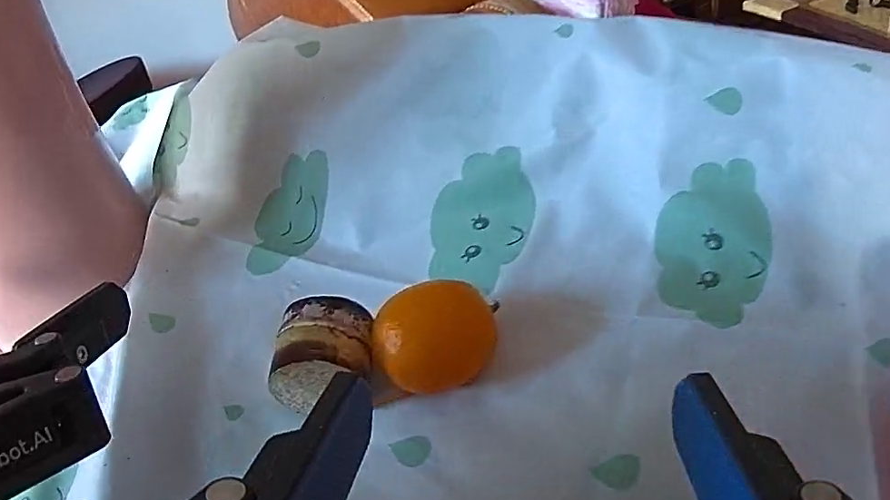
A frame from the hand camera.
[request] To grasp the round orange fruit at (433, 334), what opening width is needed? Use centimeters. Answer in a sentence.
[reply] The real width of the round orange fruit at (433, 334) is roughly 3.9 cm.
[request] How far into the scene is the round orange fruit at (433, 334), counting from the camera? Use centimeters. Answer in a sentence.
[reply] From the viewpoint of this photo, the round orange fruit at (433, 334) is 16.4 cm away.
